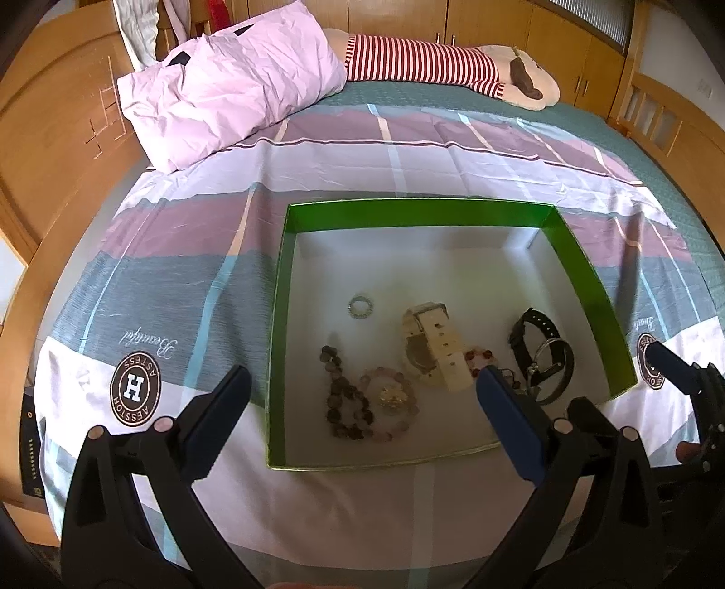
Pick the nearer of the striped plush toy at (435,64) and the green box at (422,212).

the green box

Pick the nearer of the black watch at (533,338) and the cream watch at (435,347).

the cream watch

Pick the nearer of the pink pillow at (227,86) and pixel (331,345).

pixel (331,345)

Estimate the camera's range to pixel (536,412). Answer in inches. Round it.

3 in

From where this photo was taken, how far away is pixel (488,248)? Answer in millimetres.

294 mm

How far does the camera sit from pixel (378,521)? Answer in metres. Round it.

0.15 m

